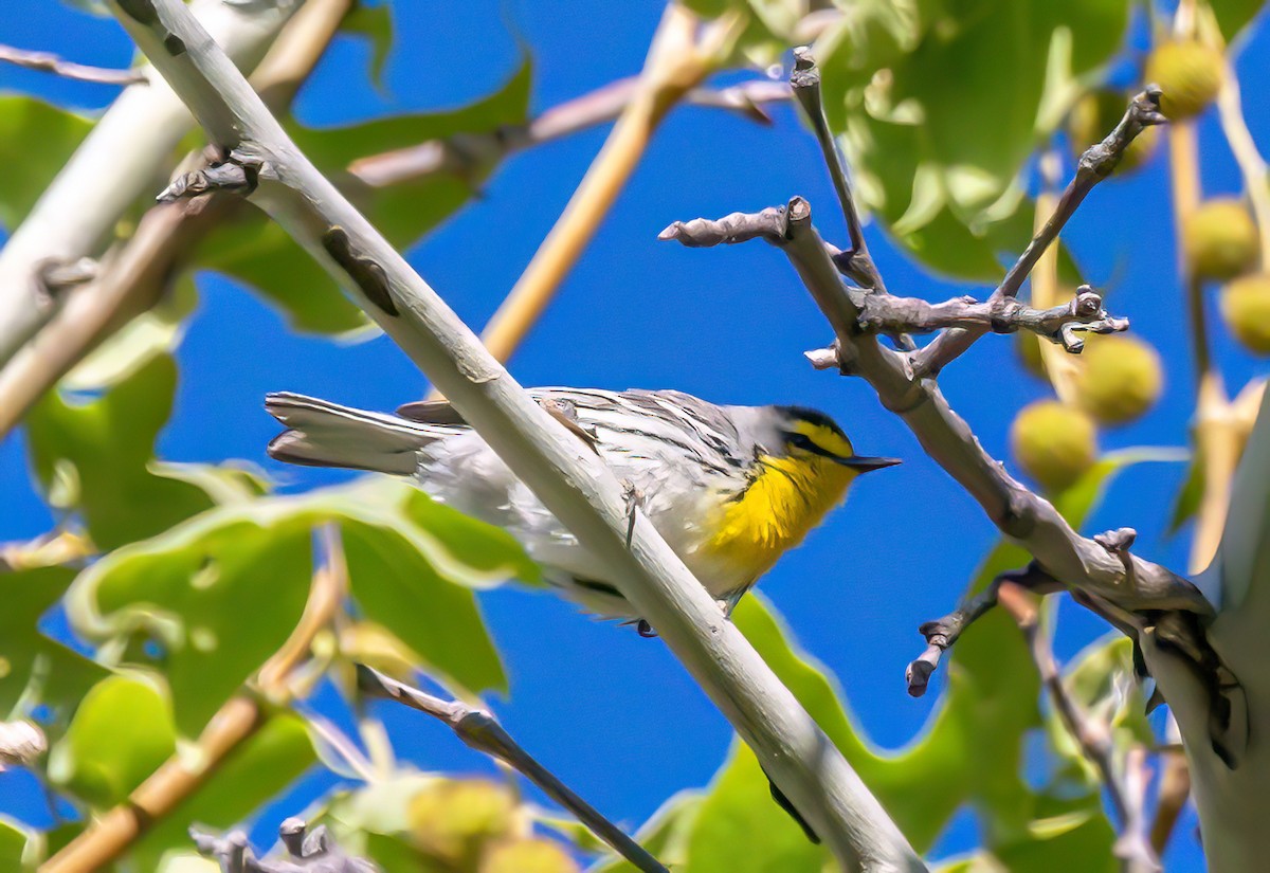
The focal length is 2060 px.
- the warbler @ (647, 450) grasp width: 44 mm
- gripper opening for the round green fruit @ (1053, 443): 17 mm
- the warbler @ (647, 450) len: 124 mm
